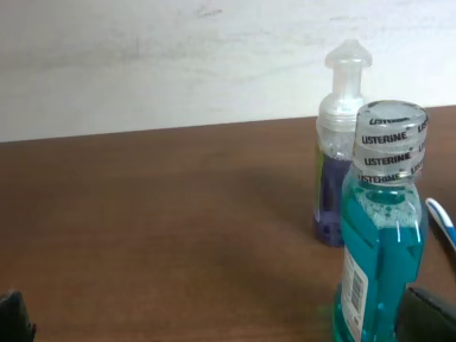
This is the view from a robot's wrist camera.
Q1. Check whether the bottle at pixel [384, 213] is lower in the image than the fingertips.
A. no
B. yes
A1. A.

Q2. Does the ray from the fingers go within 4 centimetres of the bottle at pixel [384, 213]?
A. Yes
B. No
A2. B.

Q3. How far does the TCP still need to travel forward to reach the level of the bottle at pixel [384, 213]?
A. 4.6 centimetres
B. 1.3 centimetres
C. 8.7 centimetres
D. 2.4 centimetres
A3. C.

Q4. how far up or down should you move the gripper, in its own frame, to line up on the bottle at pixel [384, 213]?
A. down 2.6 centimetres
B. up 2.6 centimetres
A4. A.

